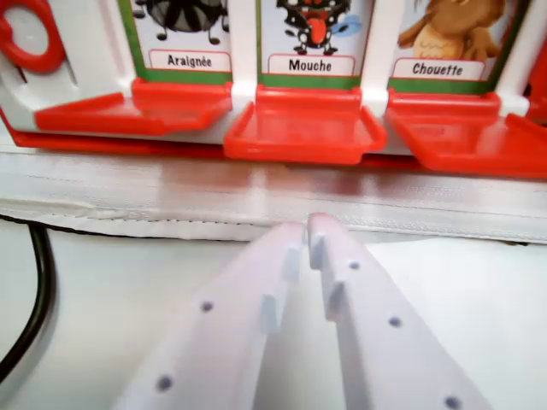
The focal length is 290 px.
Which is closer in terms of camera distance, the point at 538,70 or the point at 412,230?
the point at 538,70

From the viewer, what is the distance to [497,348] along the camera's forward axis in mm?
94

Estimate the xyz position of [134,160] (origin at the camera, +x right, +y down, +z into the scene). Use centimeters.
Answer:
(-4.4, -1.1, 9.4)

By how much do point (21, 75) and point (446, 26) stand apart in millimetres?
110

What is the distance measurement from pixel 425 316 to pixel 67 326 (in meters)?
0.121

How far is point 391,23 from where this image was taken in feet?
0.214

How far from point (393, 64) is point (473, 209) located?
0.049 metres

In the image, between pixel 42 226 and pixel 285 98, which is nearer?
pixel 285 98

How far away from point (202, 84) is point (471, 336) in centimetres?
11.2

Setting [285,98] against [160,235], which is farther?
[160,235]

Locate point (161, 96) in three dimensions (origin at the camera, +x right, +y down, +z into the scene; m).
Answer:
(-0.029, -0.025, 0.076)

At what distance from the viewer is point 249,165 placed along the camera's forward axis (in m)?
0.091

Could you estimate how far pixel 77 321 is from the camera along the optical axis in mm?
103

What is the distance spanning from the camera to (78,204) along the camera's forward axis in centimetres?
9.7

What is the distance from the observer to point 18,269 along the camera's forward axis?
0.106 meters

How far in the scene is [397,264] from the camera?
0.327ft

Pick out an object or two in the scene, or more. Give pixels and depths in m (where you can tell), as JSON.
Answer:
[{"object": "black cable", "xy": [39, 290]}, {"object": "pale woven strip", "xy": [128, 188], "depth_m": 0.095}, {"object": "red ring", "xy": [30, 38]}]

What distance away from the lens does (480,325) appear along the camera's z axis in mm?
95
